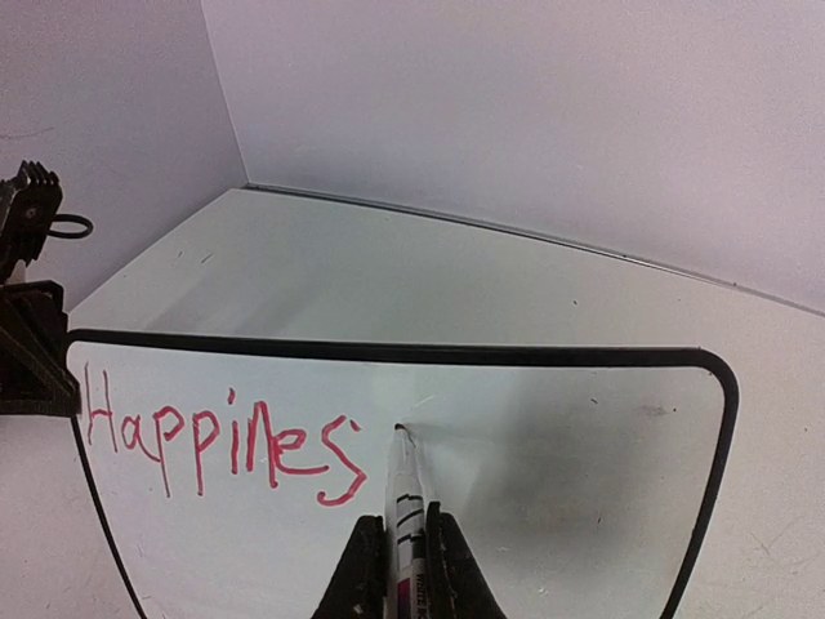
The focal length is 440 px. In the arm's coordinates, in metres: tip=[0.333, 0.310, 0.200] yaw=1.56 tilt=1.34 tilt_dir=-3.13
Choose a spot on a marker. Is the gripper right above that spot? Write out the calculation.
Marker: at (405, 497)
Going straight down, the gripper lands: below the picture
Gap right in the picture: about -0.002 m
Gap up in the picture: about 0.009 m
Picture right, in the arm's axes = (cos(yaw), sin(yaw)) = (cos(1.56), sin(1.56)) = (0.011, 1.000)
Picture up, in the arm's axes = (-sin(yaw), cos(yaw)) = (-1.000, 0.011)
Move = gap right * picture right + gap up * picture up = -0.002 * (0.011, 1.000) + 0.009 * (-1.000, 0.011) = (-0.009, -0.002) m
Target = tip + move = (0.333, 0.310) + (-0.009, -0.002) = (0.324, 0.308) m
Length of the move = sqrt((-0.009)^2 + (-0.002)^2) = 0.009 m
Lined up (within 0.02 m)? 0.009 < 0.02, so yes
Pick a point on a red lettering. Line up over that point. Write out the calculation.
Red lettering: at (333, 424)
Going straight down, the gripper lands: below the picture
Gap right in the picture: about -0.030 m
Gap up in the picture: about 0.051 m
Picture right, in the arm's axes = (cos(yaw), sin(yaw)) = (cos(1.56), sin(1.56)) = (0.011, 1.000)
Picture up, in the arm's axes = (-sin(yaw), cos(yaw)) = (-1.000, 0.011)
Move = gap right * picture right + gap up * picture up = -0.030 * (0.011, 1.000) + 0.051 * (-1.000, 0.011) = (-0.051, -0.029) m
Target = tip + move = (0.333, 0.310) + (-0.051, -0.029) = (0.282, 0.281) m
Length of the move = sqrt((-0.051)^2 + (-0.029)^2) = 0.059 m
Already lined up (within 0.02 m)? 0.059 >= 0.02, so no
